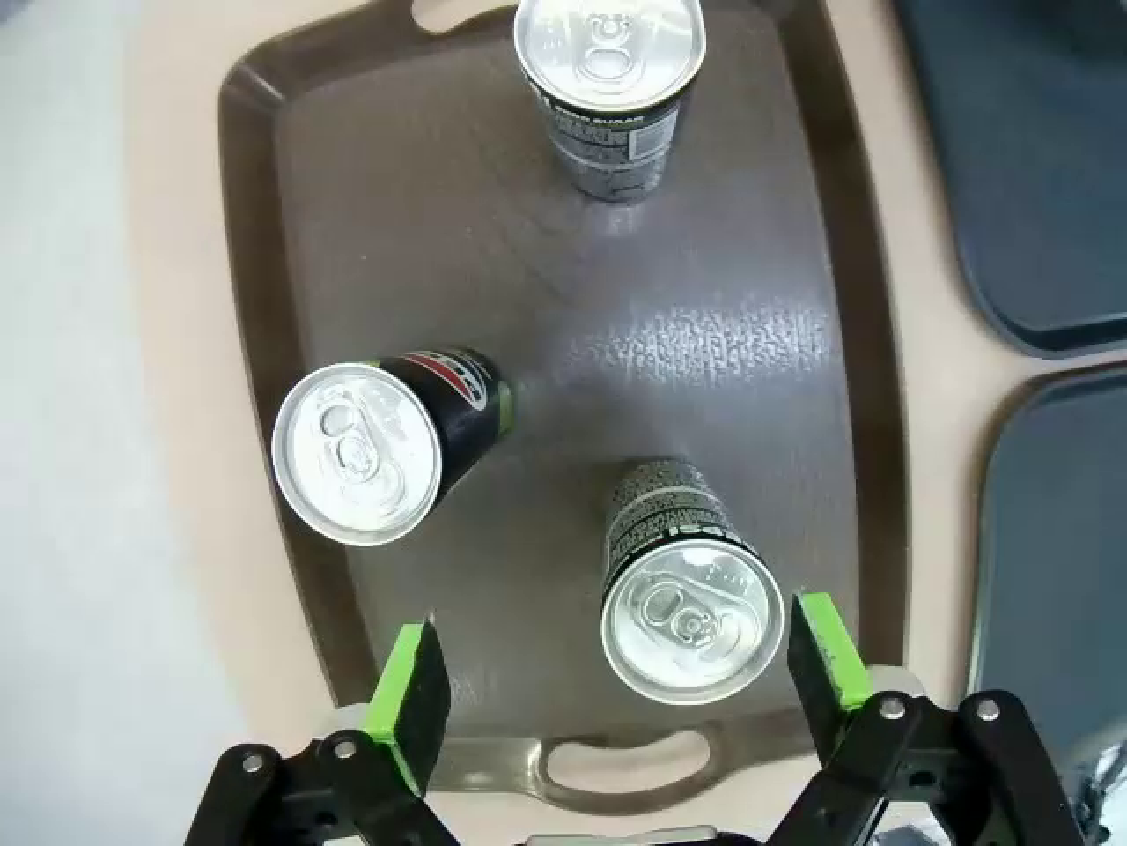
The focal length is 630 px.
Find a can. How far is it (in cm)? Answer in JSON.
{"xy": [694, 617], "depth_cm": 17.4}
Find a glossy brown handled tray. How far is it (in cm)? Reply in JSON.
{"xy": [694, 321], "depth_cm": 27.1}
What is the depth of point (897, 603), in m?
0.274
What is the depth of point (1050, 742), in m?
0.311
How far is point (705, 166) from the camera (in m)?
0.257
